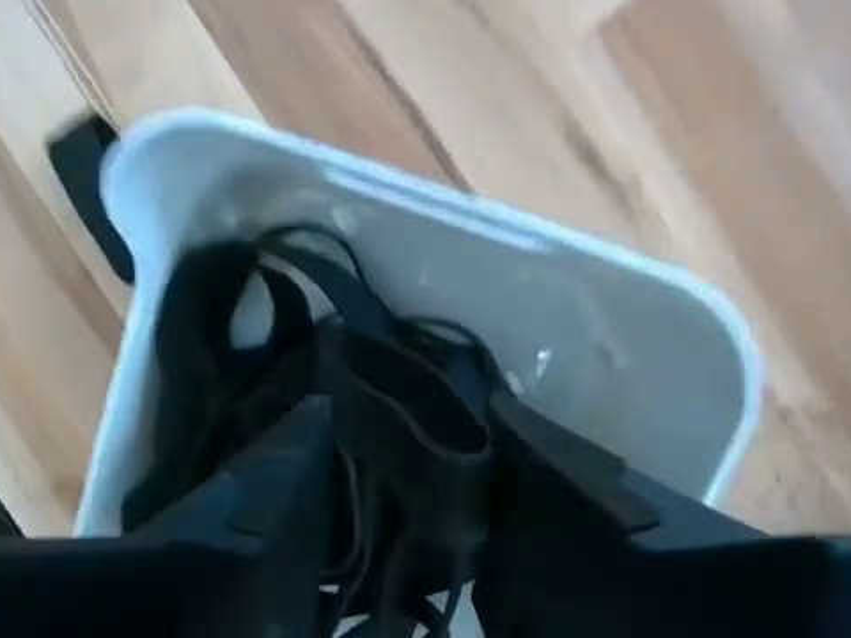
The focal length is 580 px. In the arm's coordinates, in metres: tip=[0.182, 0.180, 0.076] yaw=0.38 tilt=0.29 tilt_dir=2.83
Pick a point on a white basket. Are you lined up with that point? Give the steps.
White basket: pixel (499, 280)
Spot straight below the gripper: (428, 380)
Error right in the image ≈ 0.016 m
Error up in the image ≈ 0.018 m
Image right, in the arm's axes = (cos(yaw), sin(yaw)) = (cos(0.38), sin(0.38)) = (0.929, 0.371)
Image up, in the arm's axes = (-sin(yaw), cos(yaw)) = (-0.371, 0.929)
Move = error right × image right + error up × image up = 0.016 × (0.929, 0.371) + 0.018 × (-0.371, 0.929) = (0.008, 0.023) m
New position = tip + move = (0.182, 0.180) + (0.008, 0.023) = (0.190, 0.203) m
Distance to move = √(0.008² + 0.023²) = 0.024 m
Lined up (within 0.02 m)? 0.024 ≥ 0.02, so no
